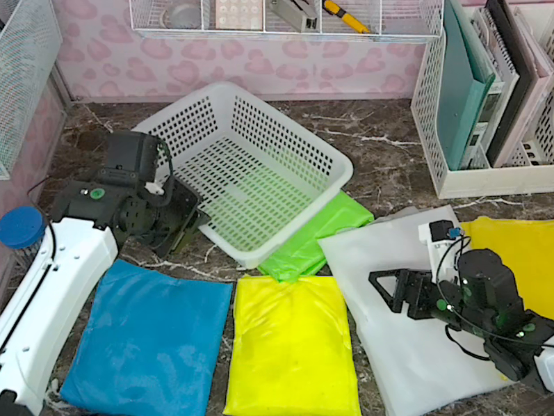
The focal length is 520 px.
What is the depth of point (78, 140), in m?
1.165
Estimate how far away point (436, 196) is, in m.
1.057
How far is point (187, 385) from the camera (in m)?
0.805
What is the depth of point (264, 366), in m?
0.831
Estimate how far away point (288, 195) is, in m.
0.946
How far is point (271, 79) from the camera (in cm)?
123.1
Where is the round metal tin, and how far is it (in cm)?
(176, 14), 95.4 cm
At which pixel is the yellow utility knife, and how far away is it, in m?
(328, 5), 1.006 m
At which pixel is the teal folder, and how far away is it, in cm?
(466, 82), 83.4 cm
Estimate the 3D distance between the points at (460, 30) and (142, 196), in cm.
60.4
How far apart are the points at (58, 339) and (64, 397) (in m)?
0.417
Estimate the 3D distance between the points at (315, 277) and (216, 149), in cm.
31.4
